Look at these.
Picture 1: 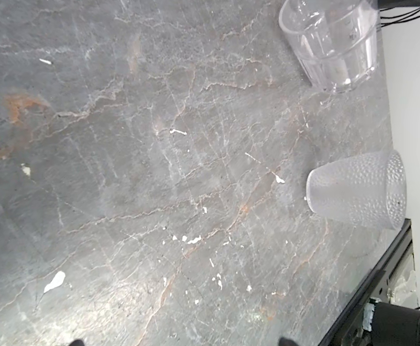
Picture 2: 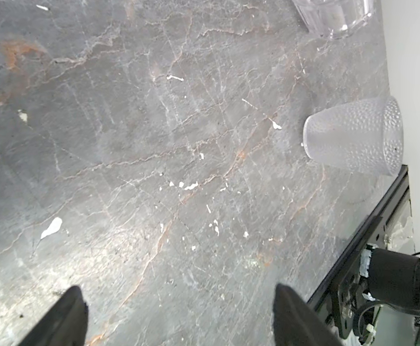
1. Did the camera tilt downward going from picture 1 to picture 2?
yes
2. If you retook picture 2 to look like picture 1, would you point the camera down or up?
up
